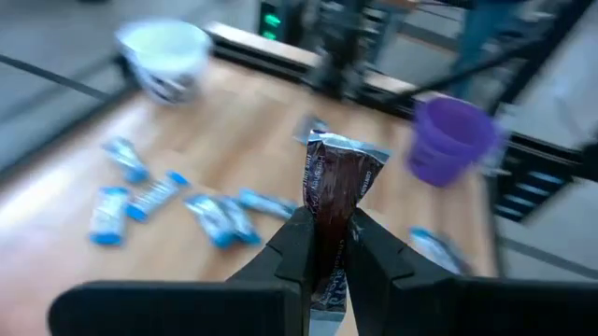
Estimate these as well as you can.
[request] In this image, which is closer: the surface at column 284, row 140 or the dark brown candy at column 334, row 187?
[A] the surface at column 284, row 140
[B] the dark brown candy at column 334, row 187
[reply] B
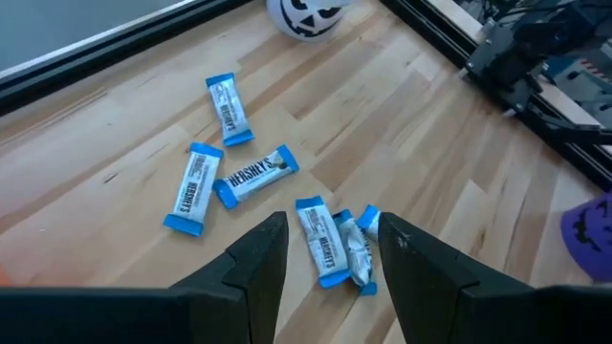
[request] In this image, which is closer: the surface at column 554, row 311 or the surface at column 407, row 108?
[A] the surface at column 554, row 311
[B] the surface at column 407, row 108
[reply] A
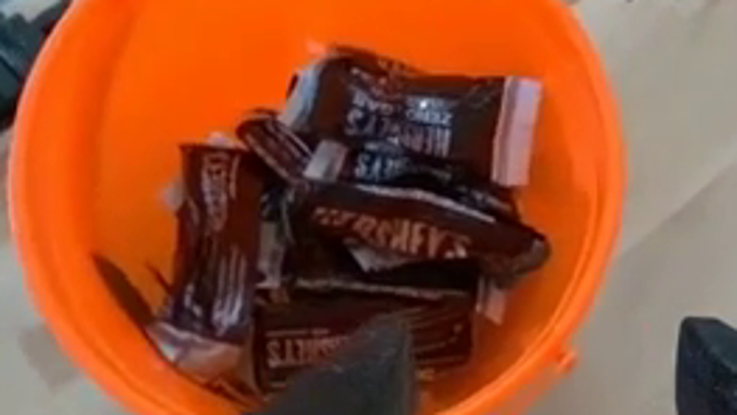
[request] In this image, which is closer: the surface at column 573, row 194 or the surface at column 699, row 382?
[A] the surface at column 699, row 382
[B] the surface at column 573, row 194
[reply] A
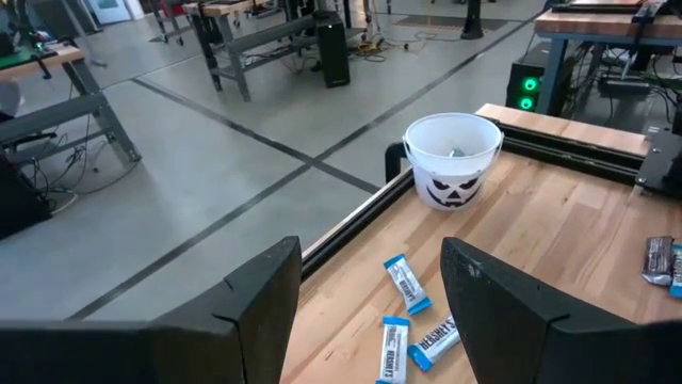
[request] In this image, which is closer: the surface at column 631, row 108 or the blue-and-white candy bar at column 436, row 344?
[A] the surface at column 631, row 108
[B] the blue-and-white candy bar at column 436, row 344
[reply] B
